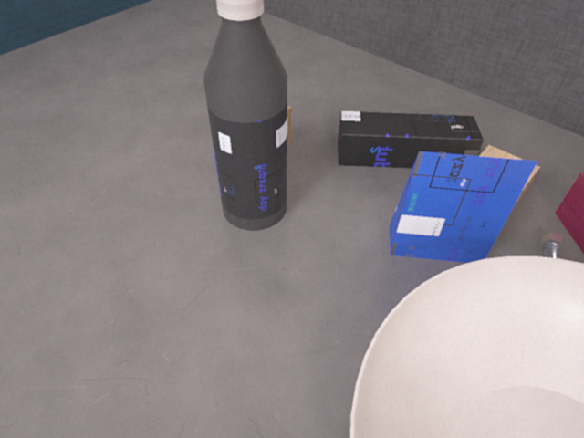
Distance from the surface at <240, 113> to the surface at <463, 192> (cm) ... 17.1 centimeters
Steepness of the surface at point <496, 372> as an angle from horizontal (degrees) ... 30 degrees
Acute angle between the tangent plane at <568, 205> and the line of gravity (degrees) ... 0 degrees
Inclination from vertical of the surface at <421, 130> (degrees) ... 90 degrees
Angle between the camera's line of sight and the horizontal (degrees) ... 47 degrees
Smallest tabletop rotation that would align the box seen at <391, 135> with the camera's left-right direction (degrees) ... 3 degrees
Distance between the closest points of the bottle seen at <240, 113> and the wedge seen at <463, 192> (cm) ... 9.6 centimeters
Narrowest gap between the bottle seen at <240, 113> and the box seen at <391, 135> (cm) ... 7.3 centimeters
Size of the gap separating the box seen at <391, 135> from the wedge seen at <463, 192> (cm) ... 8.1 centimeters
